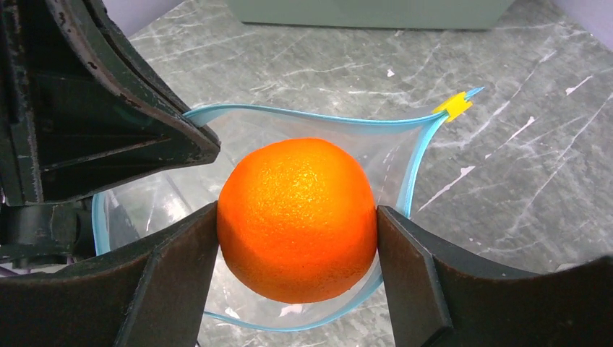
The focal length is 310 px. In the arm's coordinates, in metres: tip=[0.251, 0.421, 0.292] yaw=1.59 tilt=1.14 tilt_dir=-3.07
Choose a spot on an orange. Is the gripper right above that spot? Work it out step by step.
Orange: pixel (296, 210)
Where the gripper would land: (300, 211)
Error right in the picture ≈ 0.004 m
Error up in the picture ≈ -0.004 m
Picture right, in the arm's axes = (cos(yaw), sin(yaw)) = (cos(1.59), sin(1.59)) = (-0.019, 1.000)
Picture up, in the arm's axes = (-sin(yaw), cos(yaw)) = (-1.000, -0.019)
Move = error right · picture right + error up · picture up = 0.004 · (-0.019, 1.000) + (-0.004) · (-1.000, -0.019) = (0.004, 0.004) m
Target = tip + move = (0.251, 0.421) + (0.004, 0.004) = (0.255, 0.425) m
Length of the move = √(0.004² + 0.004²) = 0.006 m
Lined up (within 0.02 m)? 0.006 < 0.02, so yes
